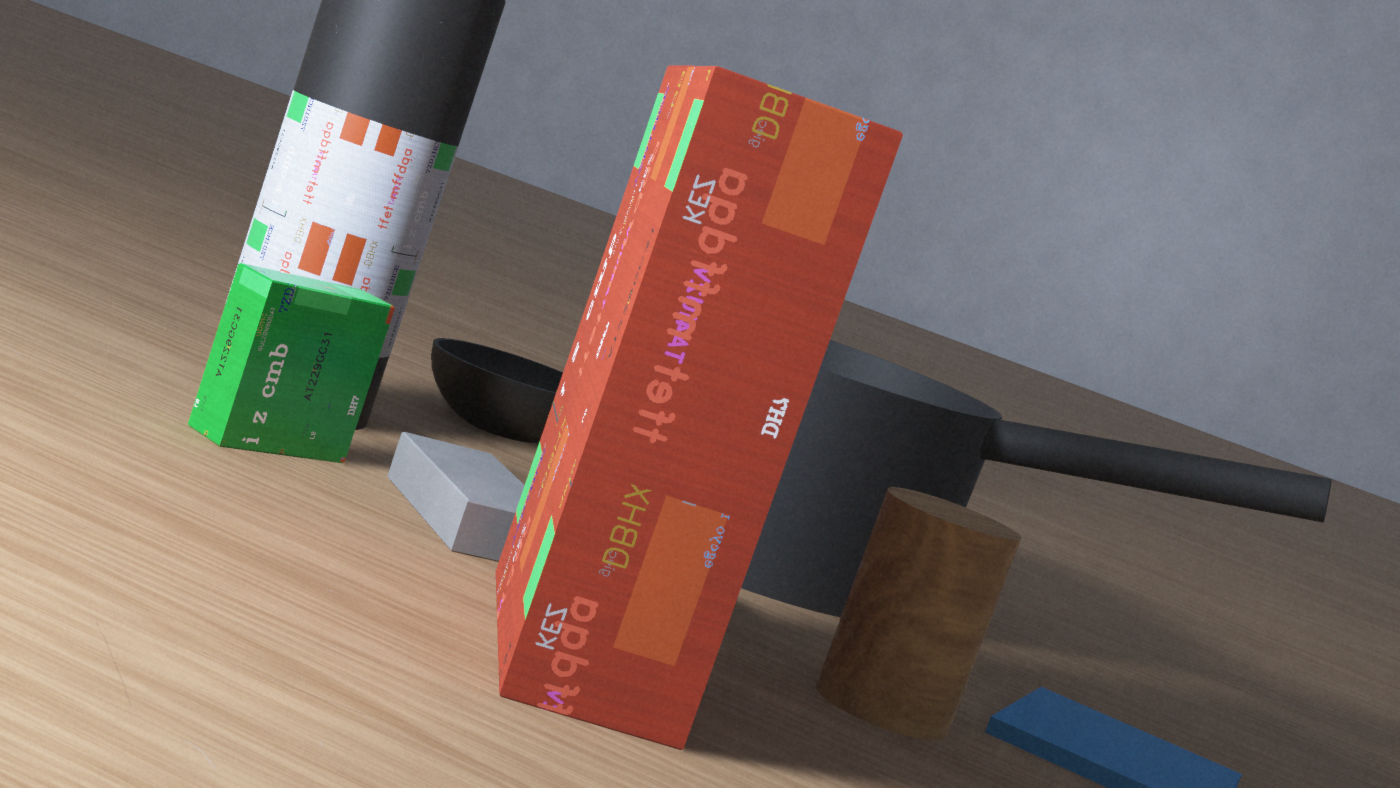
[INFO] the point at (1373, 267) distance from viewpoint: 346.4 cm
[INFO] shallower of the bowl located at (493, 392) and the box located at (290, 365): the box
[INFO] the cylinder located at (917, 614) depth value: 77.6 cm
